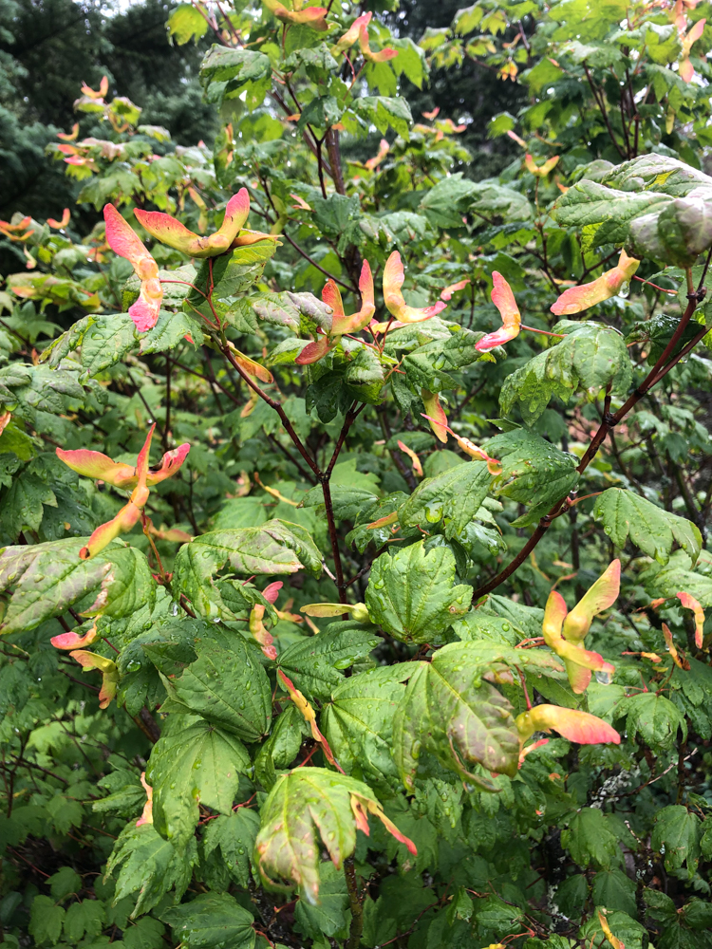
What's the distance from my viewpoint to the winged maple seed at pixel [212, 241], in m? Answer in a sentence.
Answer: Measured from the camera, the winged maple seed at pixel [212, 241] is 0.294 m away.
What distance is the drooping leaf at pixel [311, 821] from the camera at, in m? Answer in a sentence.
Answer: Measured from the camera, the drooping leaf at pixel [311, 821] is 0.248 m away.
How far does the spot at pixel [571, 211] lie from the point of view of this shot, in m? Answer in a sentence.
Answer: From the viewpoint of this photo, the spot at pixel [571, 211] is 0.351 m away.
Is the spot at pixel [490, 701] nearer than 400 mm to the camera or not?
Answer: Yes
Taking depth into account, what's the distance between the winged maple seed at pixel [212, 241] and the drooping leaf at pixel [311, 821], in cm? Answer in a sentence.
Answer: The actual distance between the winged maple seed at pixel [212, 241] and the drooping leaf at pixel [311, 821] is close to 24.8 cm.
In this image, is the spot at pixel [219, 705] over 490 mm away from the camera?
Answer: No
